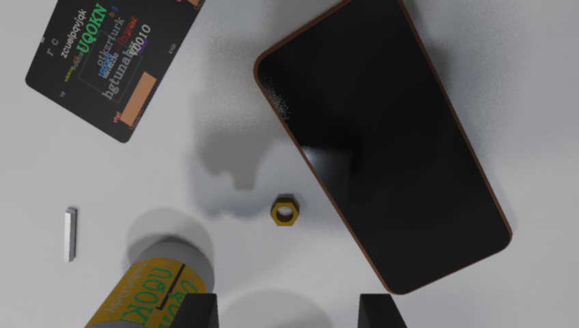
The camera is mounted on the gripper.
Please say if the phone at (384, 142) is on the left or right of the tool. right
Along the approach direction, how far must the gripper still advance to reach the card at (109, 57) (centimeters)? 8.0 cm
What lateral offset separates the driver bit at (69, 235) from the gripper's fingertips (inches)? left 4.5 in
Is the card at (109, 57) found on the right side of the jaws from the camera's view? no
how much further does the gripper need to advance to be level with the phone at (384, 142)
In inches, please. 2.7 in
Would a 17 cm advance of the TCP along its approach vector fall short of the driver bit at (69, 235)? no
